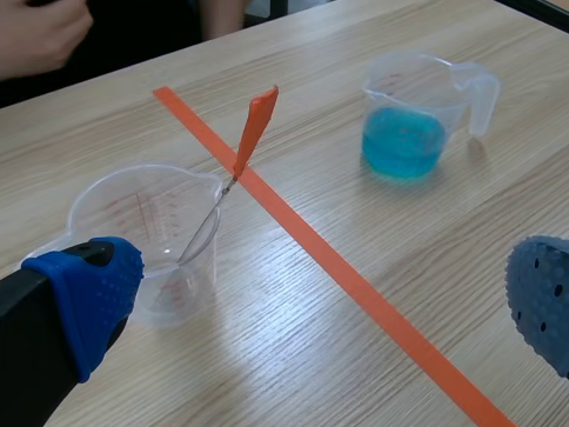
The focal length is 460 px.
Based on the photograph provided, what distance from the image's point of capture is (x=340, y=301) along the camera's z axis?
0.351 m

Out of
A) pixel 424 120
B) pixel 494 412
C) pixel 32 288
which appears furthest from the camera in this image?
pixel 424 120

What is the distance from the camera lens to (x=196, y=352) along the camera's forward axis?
320 mm

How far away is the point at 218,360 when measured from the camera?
0.316 m

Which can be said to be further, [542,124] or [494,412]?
[542,124]

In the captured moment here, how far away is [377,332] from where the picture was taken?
1.099ft

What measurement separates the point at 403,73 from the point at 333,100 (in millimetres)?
103

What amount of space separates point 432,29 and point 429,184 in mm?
314

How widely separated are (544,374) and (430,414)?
9.2 centimetres

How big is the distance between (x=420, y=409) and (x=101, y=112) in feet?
1.392

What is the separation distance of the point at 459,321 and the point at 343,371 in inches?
3.89

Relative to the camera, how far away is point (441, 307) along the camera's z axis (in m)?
0.351

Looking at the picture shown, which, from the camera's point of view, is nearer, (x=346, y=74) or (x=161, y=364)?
(x=161, y=364)

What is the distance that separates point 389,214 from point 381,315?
0.106m

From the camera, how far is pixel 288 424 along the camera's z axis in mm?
288

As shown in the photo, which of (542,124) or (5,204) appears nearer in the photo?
(5,204)

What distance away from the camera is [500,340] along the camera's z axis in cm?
33.3

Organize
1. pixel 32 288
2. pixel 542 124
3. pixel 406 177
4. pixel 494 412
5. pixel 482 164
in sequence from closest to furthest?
pixel 32 288
pixel 494 412
pixel 406 177
pixel 482 164
pixel 542 124

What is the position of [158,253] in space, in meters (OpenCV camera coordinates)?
(-0.101, 0.032, 0.368)

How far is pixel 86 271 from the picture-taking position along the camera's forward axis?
0.294ft

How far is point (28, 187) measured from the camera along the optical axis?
0.423 m

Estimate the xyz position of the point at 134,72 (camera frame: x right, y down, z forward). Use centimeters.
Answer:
(-17.7, -16.6, 55.4)

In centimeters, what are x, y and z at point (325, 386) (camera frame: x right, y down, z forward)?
(2.7, 11.7, 30.6)
